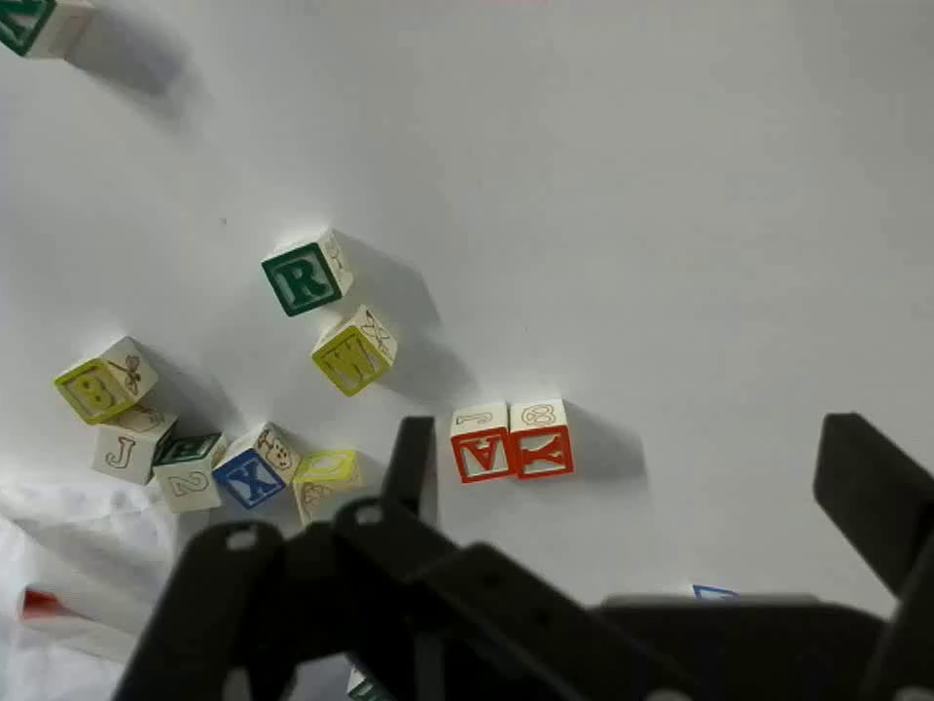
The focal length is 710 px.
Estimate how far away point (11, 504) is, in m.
0.39
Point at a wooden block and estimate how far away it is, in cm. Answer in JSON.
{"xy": [104, 386], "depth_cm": 36.0}
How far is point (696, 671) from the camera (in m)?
0.08
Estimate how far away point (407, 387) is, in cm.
39.8
